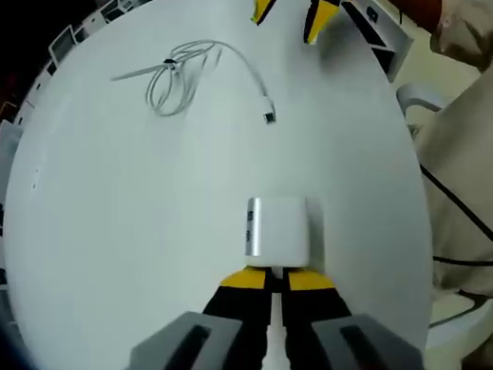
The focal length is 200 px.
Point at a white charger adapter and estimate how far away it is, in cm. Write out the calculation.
Position in the image: (277, 243)
Edges: (246, 232), (308, 232)
Size in pixels = 308 - 246 = 62 px
True size ≈ 3.5 cm
Depth = focal length × true size / size in pixels = 200 × 3.5 / 62 = 11.3 cm
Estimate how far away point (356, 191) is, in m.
0.142
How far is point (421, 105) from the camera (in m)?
0.384
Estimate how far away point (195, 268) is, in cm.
12.9
